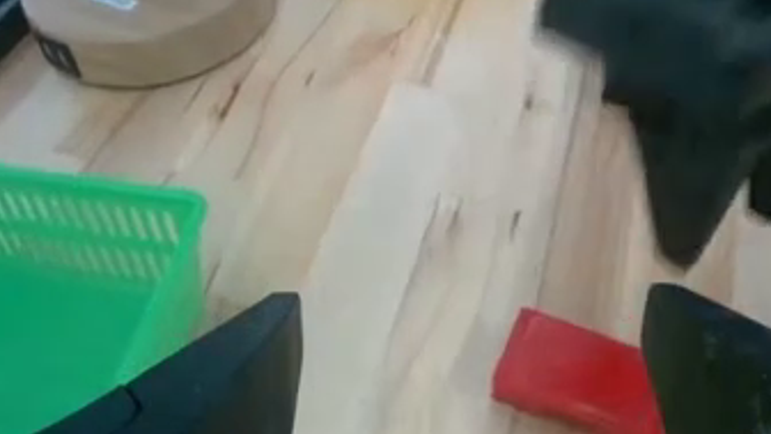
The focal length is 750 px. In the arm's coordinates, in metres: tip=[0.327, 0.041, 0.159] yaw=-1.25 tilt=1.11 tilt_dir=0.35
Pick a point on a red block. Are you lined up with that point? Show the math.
Red block: at (579, 382)
Where the gripper would land, going straight down: below the picture
Gap right in the picture ≈ 0.041 m
Gap up in the picture ≈ 0.072 m
Picture right, in the arm's axes = (cos(yaw), sin(yaw)) = (cos(-1.25), sin(-1.25)) = (0.315, -0.949)
Picture up, in the arm's axes = (-sin(yaw), cos(yaw)) = (0.949, 0.315)
Move = gap right × picture right + gap up × picture up = 0.041 × (0.315, -0.949) + 0.072 × (0.949, 0.315) = (0.081, -0.016) m
Goal = tip + move = (0.327, 0.041) + (0.081, -0.016) = (0.408, 0.025) m
Distance to move = √(0.081² + (-0.016)²) = 0.083 m
Lined up (within 0.02 m)? 0.083 ≥ 0.02, so no
